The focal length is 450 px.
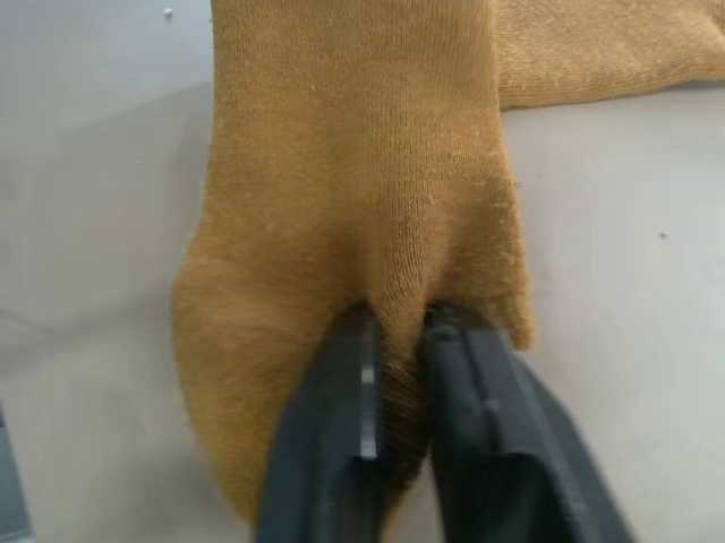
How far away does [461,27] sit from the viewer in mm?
103

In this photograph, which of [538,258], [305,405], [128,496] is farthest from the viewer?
[538,258]

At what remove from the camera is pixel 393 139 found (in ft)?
0.314

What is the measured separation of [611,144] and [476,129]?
0.206 feet

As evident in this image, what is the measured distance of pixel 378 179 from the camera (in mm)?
94

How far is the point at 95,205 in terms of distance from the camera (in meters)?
0.114

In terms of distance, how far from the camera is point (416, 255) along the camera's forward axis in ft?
0.287

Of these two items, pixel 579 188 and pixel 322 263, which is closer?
pixel 322 263

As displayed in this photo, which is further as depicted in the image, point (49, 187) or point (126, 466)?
point (49, 187)

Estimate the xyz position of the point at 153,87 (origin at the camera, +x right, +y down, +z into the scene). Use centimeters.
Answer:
(-6.0, -5.5, 13.0)

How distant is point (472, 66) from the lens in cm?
10.3

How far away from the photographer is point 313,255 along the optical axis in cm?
9.7

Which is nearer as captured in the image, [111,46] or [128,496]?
[128,496]

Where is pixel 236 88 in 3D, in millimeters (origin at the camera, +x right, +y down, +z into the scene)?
(-29, -44, 107)

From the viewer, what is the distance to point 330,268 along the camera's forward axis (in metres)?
0.096

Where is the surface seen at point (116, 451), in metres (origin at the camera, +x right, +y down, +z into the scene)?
(-0.049, 0.037, 0.089)

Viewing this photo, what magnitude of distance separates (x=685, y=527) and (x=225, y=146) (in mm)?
129

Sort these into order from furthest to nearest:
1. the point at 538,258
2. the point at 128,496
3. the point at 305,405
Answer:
the point at 538,258 > the point at 128,496 > the point at 305,405

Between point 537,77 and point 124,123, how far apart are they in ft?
0.392

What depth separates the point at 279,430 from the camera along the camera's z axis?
0.062 m

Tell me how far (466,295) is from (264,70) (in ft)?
0.238

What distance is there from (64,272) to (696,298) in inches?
6.24

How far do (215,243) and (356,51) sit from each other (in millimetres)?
56
